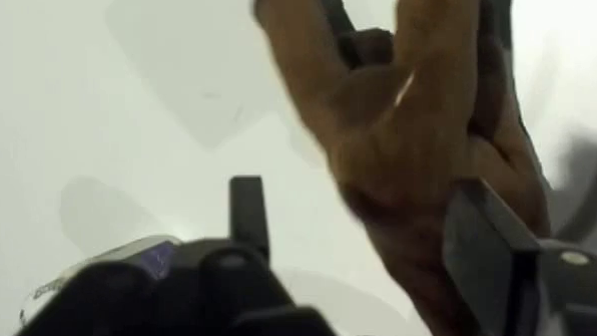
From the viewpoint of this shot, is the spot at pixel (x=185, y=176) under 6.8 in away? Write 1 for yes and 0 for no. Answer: 0
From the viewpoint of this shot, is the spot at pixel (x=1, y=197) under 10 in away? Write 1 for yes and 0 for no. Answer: 0
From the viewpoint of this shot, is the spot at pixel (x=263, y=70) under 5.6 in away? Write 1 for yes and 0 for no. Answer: 0
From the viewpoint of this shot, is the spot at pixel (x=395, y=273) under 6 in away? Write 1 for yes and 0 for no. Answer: 0
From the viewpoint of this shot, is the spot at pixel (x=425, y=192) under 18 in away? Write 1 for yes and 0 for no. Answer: 1
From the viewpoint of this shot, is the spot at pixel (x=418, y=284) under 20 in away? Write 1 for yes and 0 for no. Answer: 1
